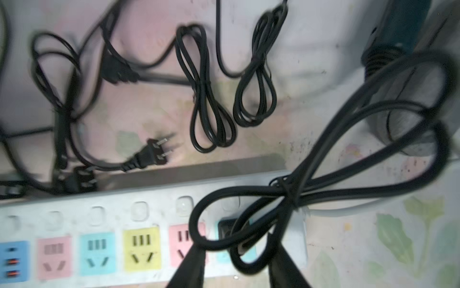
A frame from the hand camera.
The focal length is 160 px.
Say right or left: where are the gripper jaws relative to the two-prong plug at (152, 155) in the photo?
Answer: Right
Which way should the gripper move sideways to get away from the white power strip at (101, 239), left or right?
Answer: Right
Up or down in the image: which way must the white power strip at (101, 239) move to reach the two-prong plug at (152, 155)?
Answer: Up
